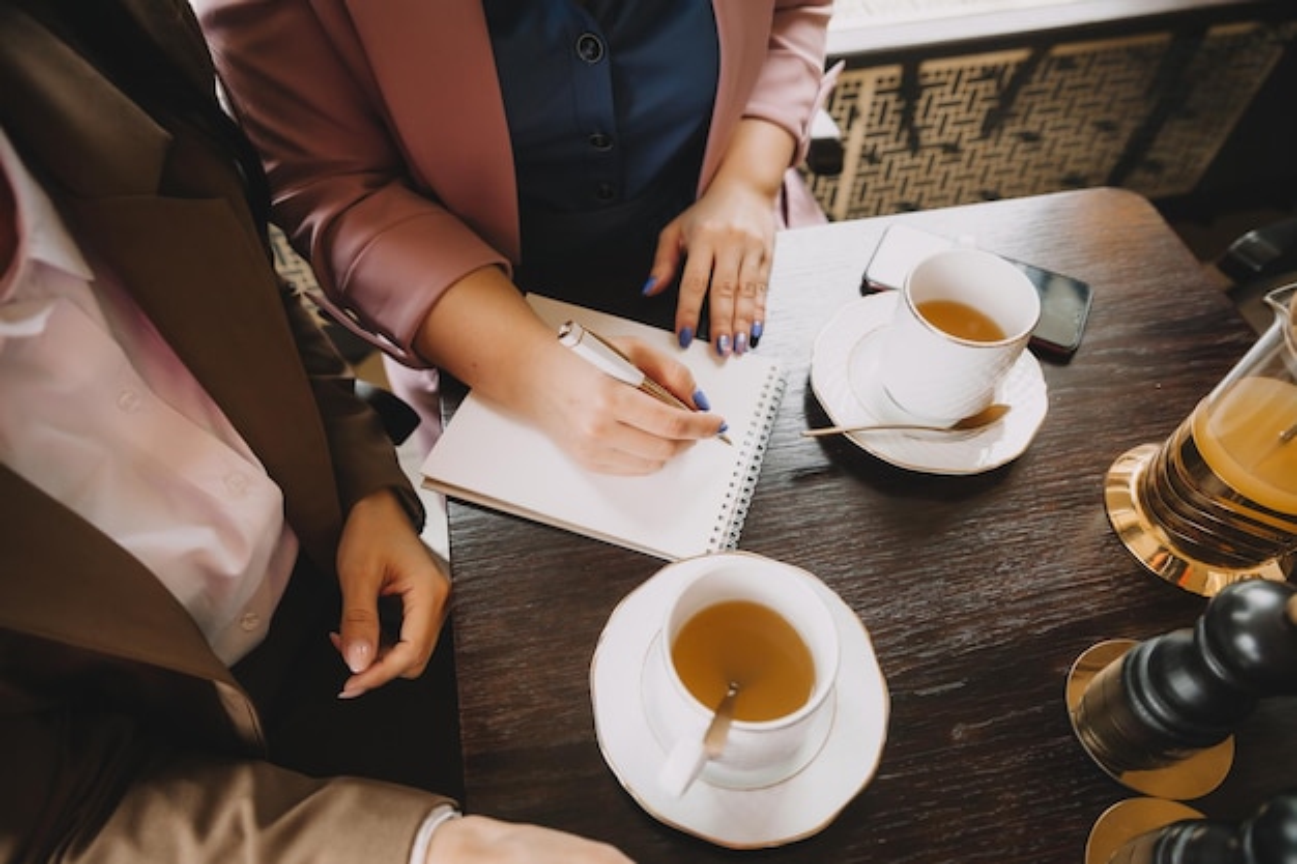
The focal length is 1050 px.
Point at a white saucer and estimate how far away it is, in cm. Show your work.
Location: (711, 800)
Edges: (591, 678), (871, 775)
Size in pixels = sqrt((871 - 591)^2 + (775 - 678)^2) = 296 px
Physical size ≈ 13.9 cm
Distance from the camera = focal length * physical size / size in pixels = 1050 * 13.9 / 296 = 49.3 cm
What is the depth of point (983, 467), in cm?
58.2
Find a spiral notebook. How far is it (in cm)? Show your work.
Location: (601, 498)
Edges: (423, 469), (763, 448)
Size in pixels = sqrt((763 - 423)^2 + (469 - 448)^2) = 341 px
Physical size ≈ 18.7 cm
Distance from the camera = focal length * physical size / size in pixels = 1050 * 18.7 / 341 = 57.6 cm
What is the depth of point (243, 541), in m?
0.588
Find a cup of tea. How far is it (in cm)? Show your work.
Location: (748, 657)
Edges: (715, 784), (769, 560)
Size in pixels = sqrt((769 - 715)^2 + (784 - 560)^2) = 230 px
Physical size ≈ 10.5 cm
Distance from the camera = focal length * physical size / size in pixels = 1050 * 10.5 / 230 = 47.9 cm
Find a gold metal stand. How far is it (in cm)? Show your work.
Location: (1157, 537)
Edges: (1105, 479), (1225, 585)
Size in pixels = sqrt((1225 - 1105)^2 + (585 - 479)^2) = 160 px
Physical size ≈ 8.6 cm
Distance from the camera = focal length * physical size / size in pixels = 1050 * 8.6 / 160 = 56.4 cm
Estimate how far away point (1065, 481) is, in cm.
58.9
